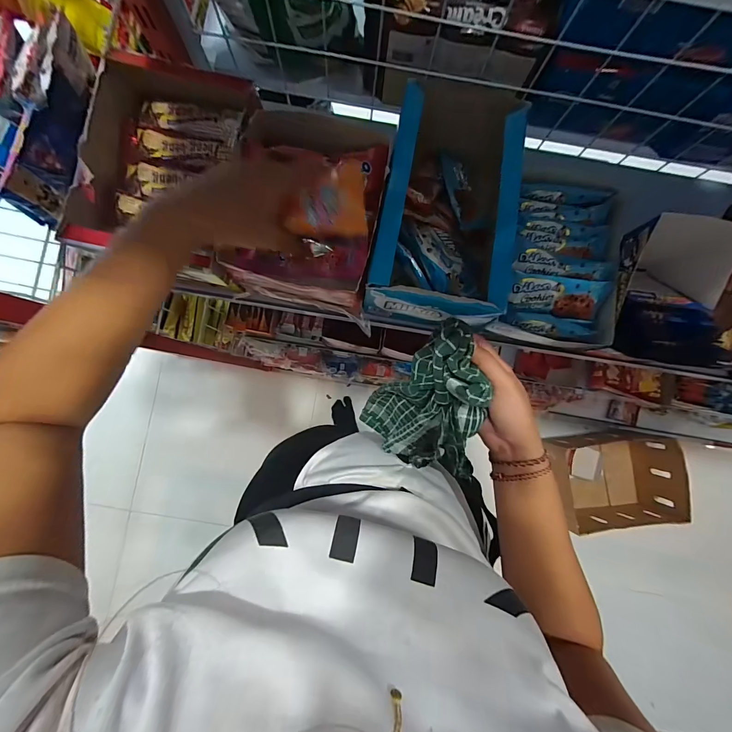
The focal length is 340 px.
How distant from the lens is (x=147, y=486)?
128.4 centimetres

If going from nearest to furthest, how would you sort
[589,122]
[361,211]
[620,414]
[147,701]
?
1. [147,701]
2. [361,211]
3. [589,122]
4. [620,414]

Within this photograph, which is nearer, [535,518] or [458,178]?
[535,518]

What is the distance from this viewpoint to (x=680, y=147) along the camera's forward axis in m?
0.462

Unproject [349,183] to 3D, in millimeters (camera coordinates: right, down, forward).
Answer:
(-14, -159, 297)

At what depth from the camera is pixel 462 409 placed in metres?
0.327

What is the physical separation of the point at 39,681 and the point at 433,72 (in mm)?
589

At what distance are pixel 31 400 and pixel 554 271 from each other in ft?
1.608

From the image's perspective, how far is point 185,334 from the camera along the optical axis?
27.82 inches

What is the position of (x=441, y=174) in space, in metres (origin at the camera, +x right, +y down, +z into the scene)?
(0.097, -0.248, 0.441)

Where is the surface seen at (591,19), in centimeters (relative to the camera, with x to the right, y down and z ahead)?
(22.1, -33.9, 33.3)

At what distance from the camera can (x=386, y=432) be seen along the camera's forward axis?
0.420 meters

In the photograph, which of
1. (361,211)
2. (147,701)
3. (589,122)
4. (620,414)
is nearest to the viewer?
(147,701)

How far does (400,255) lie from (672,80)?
14.10 inches

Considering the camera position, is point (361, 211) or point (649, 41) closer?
point (361, 211)

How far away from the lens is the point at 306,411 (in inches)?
51.61

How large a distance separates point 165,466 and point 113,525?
243mm

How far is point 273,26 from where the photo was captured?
38.3 centimetres

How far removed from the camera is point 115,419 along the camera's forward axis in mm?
1187

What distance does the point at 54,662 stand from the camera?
14.7 cm

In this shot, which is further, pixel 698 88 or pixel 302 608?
pixel 698 88

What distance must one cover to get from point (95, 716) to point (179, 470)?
4.601ft

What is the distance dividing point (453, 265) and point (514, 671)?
0.351m
